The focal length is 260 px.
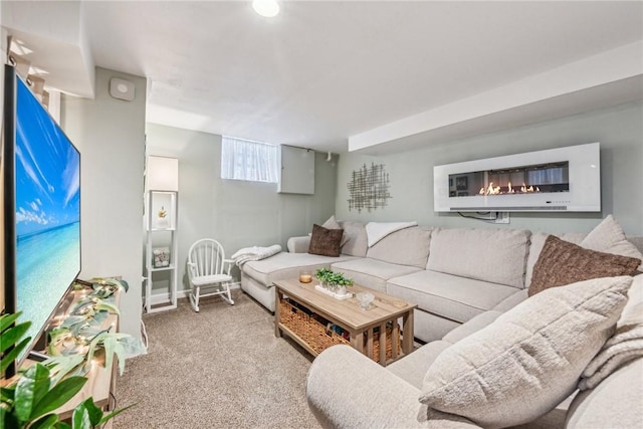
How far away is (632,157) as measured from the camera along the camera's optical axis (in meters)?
2.03

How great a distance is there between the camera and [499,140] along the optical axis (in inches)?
109

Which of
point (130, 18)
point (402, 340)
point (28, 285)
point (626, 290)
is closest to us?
point (626, 290)

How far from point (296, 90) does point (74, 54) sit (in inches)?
57.2

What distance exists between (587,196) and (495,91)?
3.70 feet

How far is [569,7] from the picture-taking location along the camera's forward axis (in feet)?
4.42

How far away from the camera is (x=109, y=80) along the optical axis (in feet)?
6.52

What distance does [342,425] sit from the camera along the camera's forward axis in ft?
2.49

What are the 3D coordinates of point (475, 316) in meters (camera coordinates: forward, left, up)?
(1.80, -1.06, -0.71)

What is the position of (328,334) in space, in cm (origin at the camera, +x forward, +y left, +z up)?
(191, -5, -87)

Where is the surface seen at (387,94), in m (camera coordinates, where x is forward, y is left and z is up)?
(2.38, -0.60, 1.09)

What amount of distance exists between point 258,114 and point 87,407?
280cm

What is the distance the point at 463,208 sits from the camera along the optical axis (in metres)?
2.91

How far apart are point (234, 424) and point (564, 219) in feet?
10.1

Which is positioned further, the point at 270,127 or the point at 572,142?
the point at 270,127

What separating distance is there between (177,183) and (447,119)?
2990mm

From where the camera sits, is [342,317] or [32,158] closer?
[32,158]

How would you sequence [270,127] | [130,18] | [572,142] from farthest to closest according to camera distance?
[270,127] → [572,142] → [130,18]

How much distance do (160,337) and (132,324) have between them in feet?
1.12

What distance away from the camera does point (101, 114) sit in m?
1.96

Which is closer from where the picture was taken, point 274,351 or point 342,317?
point 342,317

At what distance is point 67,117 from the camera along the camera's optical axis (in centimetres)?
187

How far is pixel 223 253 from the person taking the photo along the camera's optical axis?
359cm
